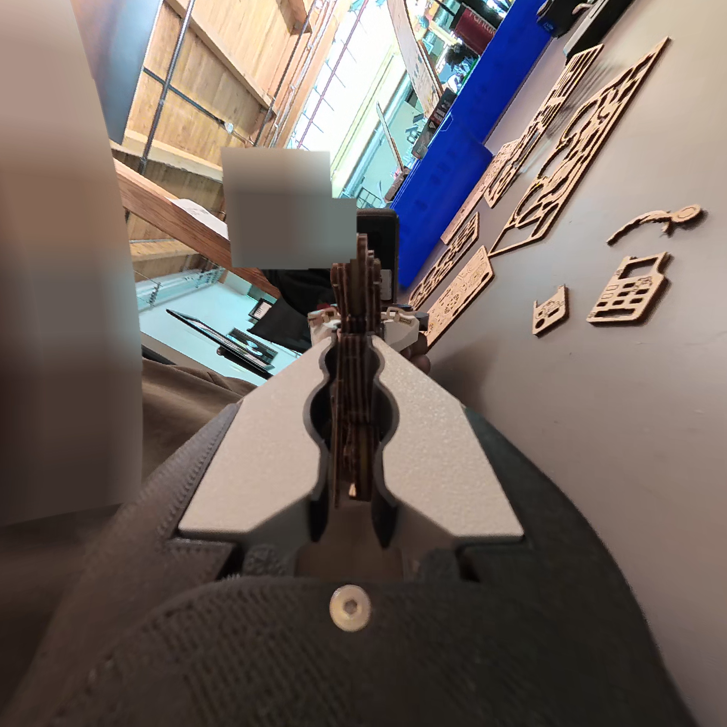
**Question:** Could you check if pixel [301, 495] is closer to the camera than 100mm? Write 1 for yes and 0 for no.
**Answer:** 1

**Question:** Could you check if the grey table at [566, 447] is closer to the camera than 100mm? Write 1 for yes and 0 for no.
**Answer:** 0

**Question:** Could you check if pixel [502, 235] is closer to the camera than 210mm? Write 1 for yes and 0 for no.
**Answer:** 0

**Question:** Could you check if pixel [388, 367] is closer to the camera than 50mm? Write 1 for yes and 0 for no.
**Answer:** 0

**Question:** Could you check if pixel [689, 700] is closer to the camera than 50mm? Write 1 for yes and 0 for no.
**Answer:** 0

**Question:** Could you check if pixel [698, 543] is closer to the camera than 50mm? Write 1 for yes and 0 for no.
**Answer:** 0

